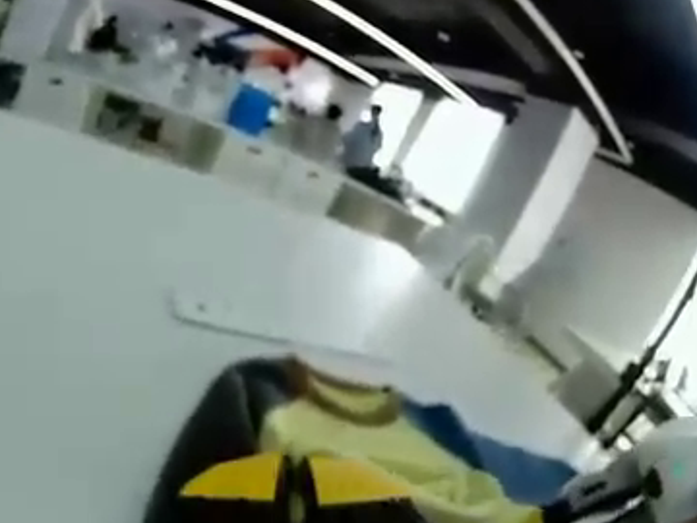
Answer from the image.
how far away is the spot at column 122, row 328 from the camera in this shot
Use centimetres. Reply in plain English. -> In this image, the depth of the spot at column 122, row 328 is roughly 29.7 centimetres.
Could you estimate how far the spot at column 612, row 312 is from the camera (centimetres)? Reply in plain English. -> The spot at column 612, row 312 has a depth from the camera of 373.7 centimetres.
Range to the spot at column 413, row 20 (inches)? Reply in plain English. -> From the viewpoint of this photo, the spot at column 413, row 20 is 157.3 inches away.
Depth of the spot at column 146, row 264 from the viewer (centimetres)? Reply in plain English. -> The spot at column 146, row 264 sits 40.5 centimetres from the camera.
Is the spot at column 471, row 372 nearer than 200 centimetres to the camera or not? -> yes
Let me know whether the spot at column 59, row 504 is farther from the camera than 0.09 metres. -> yes
